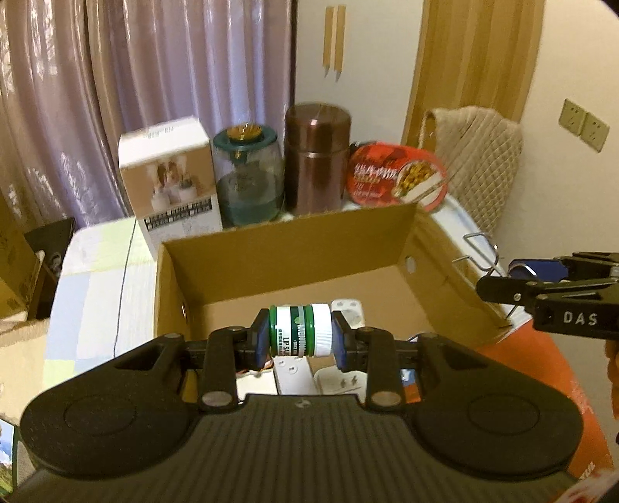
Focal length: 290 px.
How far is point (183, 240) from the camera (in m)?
0.298
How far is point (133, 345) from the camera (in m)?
0.329
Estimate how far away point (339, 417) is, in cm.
5.5
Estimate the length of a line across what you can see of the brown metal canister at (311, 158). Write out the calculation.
Actual size ≈ 10.6 cm
Endpoints: (285, 158), (348, 160)
Apparent size = √((348 − 285)² + (160 − 158)²) = 63 px
